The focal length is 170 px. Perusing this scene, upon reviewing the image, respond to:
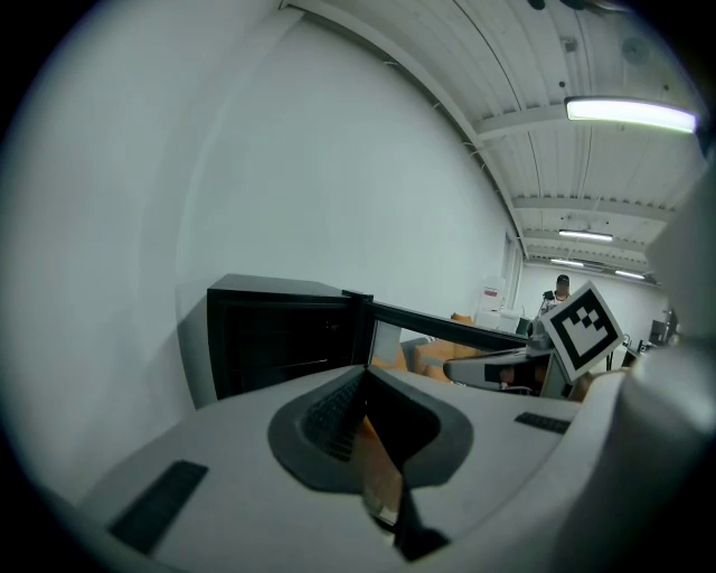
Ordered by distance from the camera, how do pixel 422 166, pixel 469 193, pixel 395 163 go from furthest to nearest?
pixel 469 193, pixel 422 166, pixel 395 163

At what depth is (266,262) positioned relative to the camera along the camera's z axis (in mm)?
617

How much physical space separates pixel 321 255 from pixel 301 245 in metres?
0.103

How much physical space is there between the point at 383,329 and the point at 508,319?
309.0 cm

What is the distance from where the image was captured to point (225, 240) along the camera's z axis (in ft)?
1.669

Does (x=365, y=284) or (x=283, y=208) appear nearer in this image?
(x=283, y=208)

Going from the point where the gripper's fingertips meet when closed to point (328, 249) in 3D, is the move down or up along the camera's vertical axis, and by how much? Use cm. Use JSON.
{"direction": "up", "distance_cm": 21.4}

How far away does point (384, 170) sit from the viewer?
0.867 m

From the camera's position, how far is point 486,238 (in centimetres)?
195.0

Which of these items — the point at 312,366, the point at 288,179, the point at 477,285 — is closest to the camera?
the point at 312,366

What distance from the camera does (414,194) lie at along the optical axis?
1033mm

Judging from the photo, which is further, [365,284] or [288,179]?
[365,284]

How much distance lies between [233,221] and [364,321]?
584mm

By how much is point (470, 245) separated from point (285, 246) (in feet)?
6.005

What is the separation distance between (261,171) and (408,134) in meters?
1.024

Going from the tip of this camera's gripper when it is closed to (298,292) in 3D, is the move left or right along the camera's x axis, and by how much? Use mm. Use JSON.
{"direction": "left", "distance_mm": 160}

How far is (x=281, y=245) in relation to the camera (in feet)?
2.097

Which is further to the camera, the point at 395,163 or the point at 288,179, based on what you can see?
the point at 395,163

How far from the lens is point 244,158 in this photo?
1.578ft

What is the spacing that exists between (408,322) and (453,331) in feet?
0.326

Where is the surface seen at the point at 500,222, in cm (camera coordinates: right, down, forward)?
(244.0, -108.1, 236.5)

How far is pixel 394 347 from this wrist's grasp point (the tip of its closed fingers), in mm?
334

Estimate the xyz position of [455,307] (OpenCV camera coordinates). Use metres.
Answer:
(0.999, 0.246, 1.637)

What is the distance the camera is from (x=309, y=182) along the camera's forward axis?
2.148ft

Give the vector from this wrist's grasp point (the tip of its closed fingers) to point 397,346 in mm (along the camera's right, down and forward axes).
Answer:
(86, 106, 301)

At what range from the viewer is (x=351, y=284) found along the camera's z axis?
2.849 ft

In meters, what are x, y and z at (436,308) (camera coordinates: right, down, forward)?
(0.666, 0.215, 1.402)
